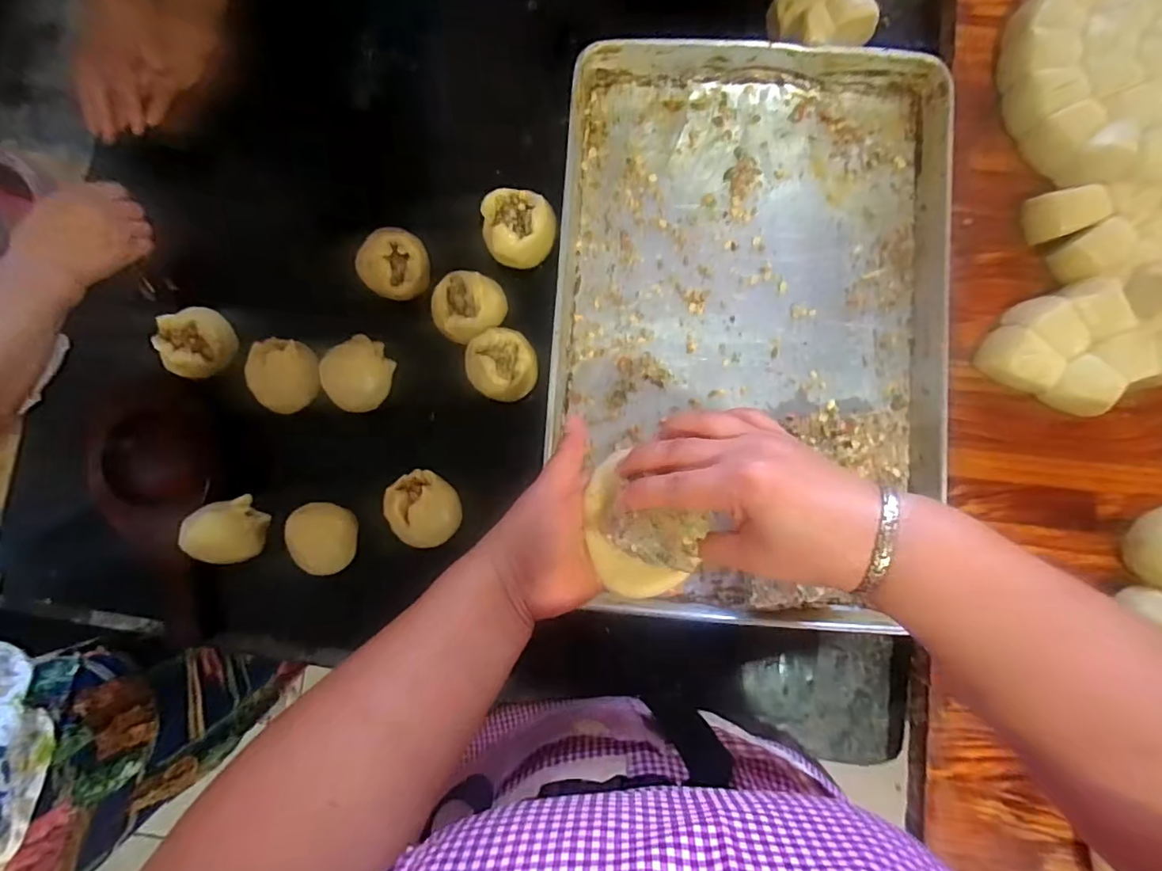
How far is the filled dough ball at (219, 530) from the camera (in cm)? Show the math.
Endpoints: (178, 529), (267, 529)
True size: about 9.0 cm
Size in pixels = 267 - 178 = 89 px
Focal length: about 540 px
Depth = focal length * true size / size in pixels = 540 * 9.0 / 89 = 54.6 cm
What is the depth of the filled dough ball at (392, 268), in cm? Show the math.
Endpoints: (354, 265), (430, 265)
True size: about 8.1 cm
Size in pixels = 430 - 354 = 76 px
Depth = focal length * true size / size in pixels = 540 * 8.1 / 76 = 57.6 cm
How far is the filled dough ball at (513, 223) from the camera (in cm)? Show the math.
Endpoints: (518, 189), (518, 269)
True size: about 8.8 cm
Size in pixels = 269 - 189 = 80 px
Depth = focal length * true size / size in pixels = 540 * 8.8 / 80 = 59.4 cm
